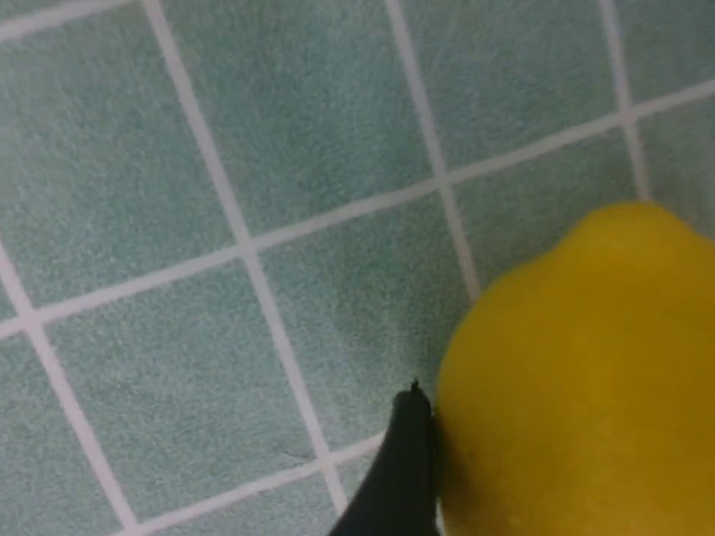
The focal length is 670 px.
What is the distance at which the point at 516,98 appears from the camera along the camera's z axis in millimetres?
136

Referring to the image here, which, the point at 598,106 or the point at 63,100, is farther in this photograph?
the point at 598,106

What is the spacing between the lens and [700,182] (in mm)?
148

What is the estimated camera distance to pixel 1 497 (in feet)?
0.432

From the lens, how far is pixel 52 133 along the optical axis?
12.0cm

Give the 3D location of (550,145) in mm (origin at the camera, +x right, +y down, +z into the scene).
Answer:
(40, -25, 140)

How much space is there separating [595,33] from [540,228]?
1.59 inches

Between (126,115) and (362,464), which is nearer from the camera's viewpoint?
(126,115)

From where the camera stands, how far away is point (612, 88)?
0.140m

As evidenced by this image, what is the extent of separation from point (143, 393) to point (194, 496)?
0.083 ft

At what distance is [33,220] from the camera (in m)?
0.122

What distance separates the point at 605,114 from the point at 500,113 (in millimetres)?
23

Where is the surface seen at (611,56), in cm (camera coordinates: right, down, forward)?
(5.2, -4.3, 13.9)

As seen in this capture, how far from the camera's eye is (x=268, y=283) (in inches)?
5.24

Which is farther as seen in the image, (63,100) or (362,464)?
(362,464)

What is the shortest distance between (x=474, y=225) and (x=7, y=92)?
3.53 inches

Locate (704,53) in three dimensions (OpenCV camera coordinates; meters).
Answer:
(0.073, -0.045, 0.143)

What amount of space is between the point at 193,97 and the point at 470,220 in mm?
59

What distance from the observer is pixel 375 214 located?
0.442 ft

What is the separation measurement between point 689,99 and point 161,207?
0.363 ft

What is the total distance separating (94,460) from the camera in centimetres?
13.4
